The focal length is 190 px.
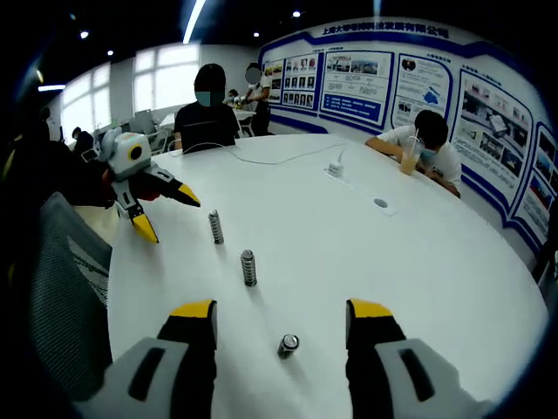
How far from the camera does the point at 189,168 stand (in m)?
0.51

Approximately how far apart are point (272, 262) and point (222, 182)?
0.28 metres

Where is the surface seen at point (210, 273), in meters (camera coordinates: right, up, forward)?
(-0.099, -0.080, 0.233)

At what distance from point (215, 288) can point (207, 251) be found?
68mm

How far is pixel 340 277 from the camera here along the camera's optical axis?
24.4 centimetres

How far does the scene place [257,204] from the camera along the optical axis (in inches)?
14.80

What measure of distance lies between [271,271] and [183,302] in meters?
0.13

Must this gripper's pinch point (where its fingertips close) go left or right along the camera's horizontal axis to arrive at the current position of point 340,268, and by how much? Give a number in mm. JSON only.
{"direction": "right", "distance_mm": 83}

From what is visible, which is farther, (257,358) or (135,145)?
(135,145)

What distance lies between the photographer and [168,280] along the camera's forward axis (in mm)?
212

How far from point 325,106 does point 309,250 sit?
2814 millimetres

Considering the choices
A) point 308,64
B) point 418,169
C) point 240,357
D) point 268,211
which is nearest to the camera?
point 240,357

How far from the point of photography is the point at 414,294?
0.21 meters

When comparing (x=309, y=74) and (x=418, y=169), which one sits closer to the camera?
(x=418, y=169)

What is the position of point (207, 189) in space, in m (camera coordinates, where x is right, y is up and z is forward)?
(-0.179, 0.063, 0.413)

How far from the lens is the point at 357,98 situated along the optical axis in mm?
1901

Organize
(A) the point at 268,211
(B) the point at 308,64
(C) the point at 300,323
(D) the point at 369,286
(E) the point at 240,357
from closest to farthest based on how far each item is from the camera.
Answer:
(E) the point at 240,357, (C) the point at 300,323, (D) the point at 369,286, (A) the point at 268,211, (B) the point at 308,64

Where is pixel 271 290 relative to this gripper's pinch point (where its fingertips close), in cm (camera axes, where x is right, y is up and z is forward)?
(-1.7, -3.3, 9.7)

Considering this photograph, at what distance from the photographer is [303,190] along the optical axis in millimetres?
438

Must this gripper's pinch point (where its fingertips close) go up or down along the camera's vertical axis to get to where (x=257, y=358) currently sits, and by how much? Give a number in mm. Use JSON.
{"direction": "down", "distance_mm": 87}

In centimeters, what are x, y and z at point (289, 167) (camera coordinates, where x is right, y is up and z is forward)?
(2.5, 15.0, 55.2)

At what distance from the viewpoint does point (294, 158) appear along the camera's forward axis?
0.63 meters

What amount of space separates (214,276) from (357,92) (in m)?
2.57

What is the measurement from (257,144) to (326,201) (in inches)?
18.85

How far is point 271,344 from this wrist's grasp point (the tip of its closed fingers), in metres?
0.09

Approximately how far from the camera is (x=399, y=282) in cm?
23.4

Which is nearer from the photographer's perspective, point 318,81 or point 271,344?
point 271,344
